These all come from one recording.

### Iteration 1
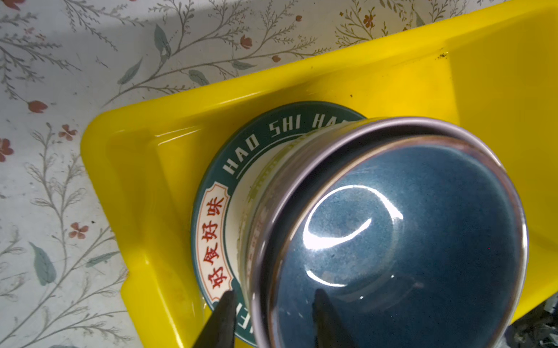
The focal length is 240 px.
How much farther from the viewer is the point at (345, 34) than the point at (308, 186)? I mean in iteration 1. 0.145 metres

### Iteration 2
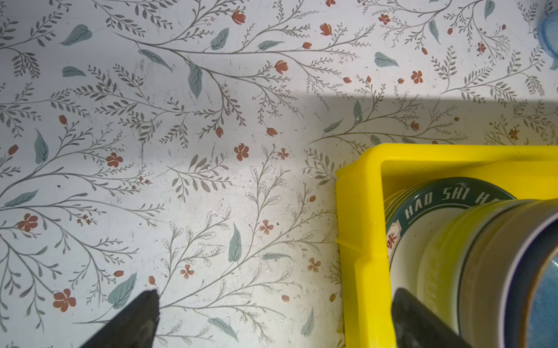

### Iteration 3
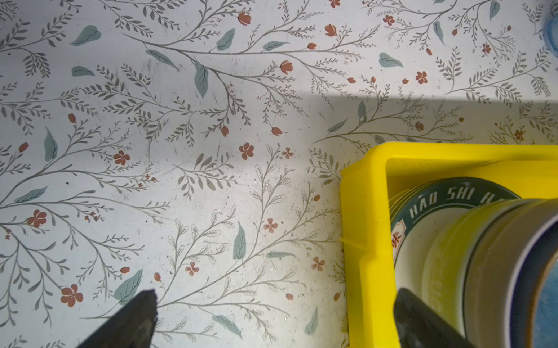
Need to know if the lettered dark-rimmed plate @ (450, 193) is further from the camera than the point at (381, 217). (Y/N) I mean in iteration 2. Y

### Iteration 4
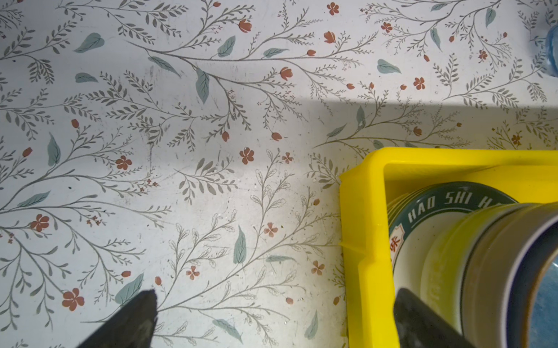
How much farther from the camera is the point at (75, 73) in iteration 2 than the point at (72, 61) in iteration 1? 0.059 metres
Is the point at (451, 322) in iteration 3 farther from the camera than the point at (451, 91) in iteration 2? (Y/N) N
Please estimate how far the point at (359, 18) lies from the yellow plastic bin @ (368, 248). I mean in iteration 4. 0.277 metres
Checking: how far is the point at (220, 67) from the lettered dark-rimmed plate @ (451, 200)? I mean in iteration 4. 0.278 metres
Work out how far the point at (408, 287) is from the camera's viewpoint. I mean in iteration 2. 0.234 metres
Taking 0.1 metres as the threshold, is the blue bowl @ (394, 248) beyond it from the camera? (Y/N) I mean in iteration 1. Y
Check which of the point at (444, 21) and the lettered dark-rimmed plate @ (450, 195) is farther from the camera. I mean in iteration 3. The point at (444, 21)
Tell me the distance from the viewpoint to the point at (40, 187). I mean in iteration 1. 0.188 metres
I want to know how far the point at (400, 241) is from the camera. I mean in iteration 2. 0.236 metres
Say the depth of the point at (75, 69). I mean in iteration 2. 0.244 metres
